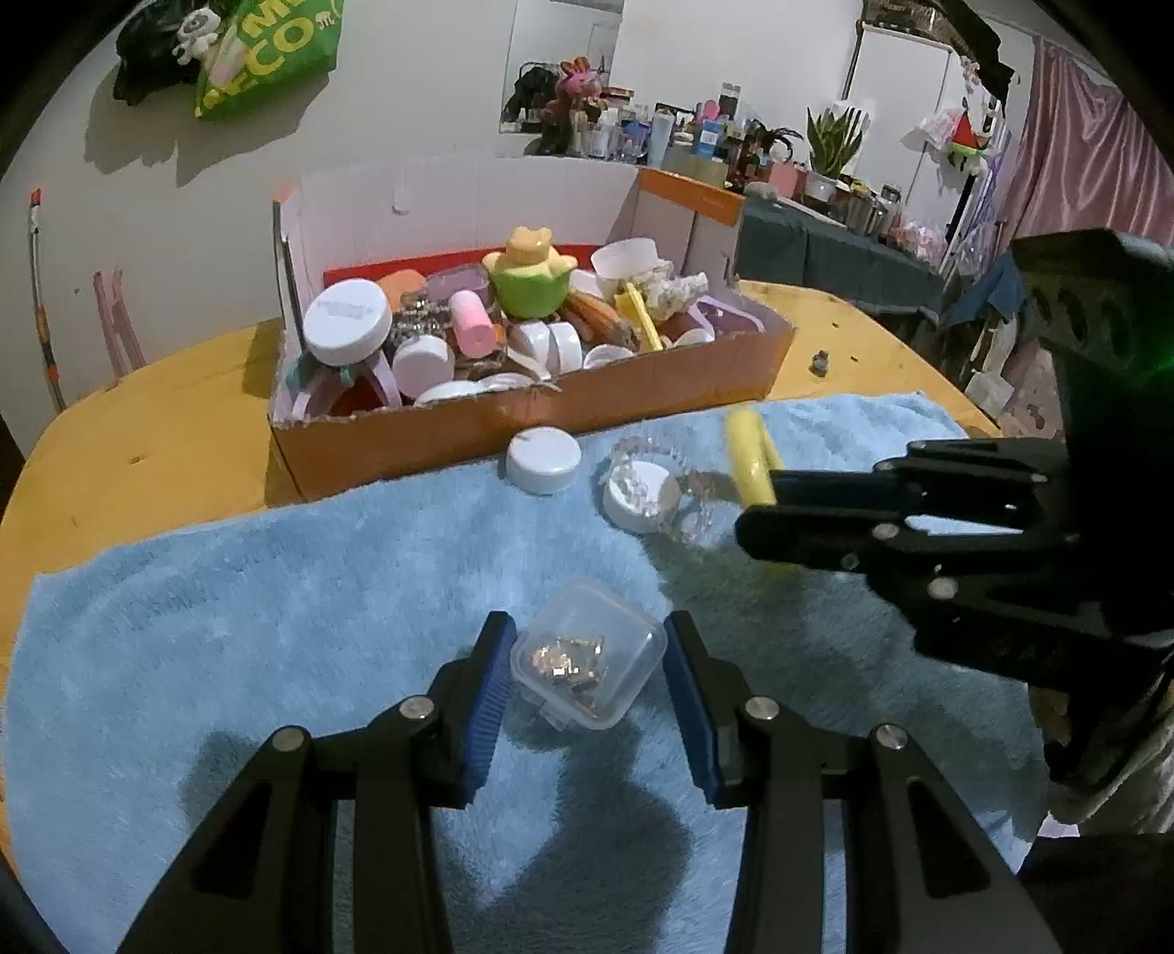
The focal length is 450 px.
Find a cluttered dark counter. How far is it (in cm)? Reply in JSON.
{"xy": [821, 243], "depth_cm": 69.8}
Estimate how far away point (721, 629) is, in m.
0.157
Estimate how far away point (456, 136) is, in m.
0.796
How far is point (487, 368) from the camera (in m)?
0.205
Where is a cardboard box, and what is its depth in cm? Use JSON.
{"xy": [513, 410], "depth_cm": 17.7}
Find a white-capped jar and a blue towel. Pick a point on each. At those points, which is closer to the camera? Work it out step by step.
White-capped jar: at (543, 458), depth ≈ 18.4 cm
Blue towel: at (293, 624), depth ≈ 13.2 cm
Compare the depths: 13.2 < 18.4
Closer to the camera: blue towel
